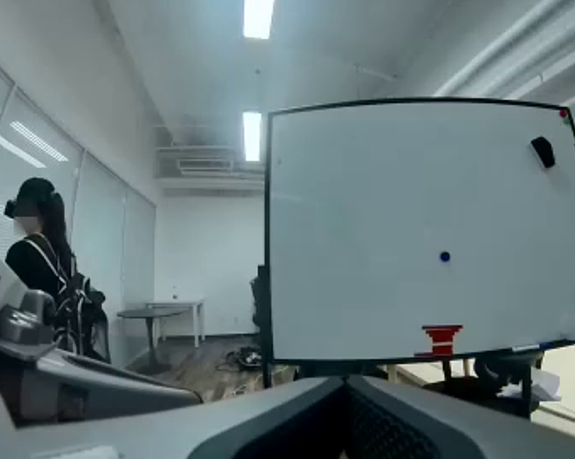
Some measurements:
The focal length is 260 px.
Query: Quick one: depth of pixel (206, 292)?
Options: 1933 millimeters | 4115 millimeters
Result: 4115 millimeters
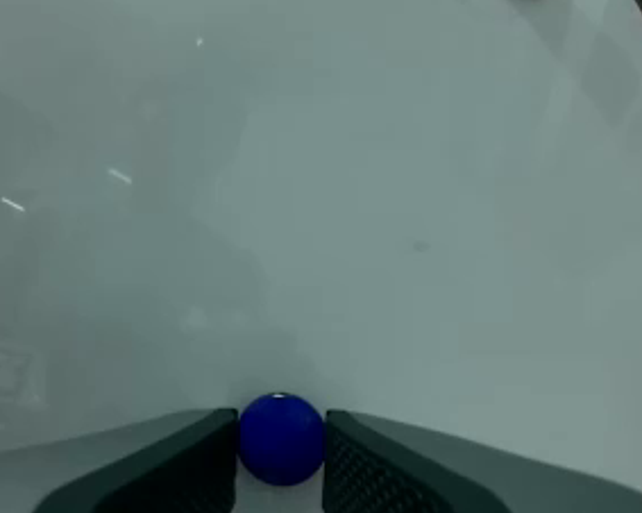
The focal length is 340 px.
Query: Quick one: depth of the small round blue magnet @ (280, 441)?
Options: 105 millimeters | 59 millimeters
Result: 105 millimeters
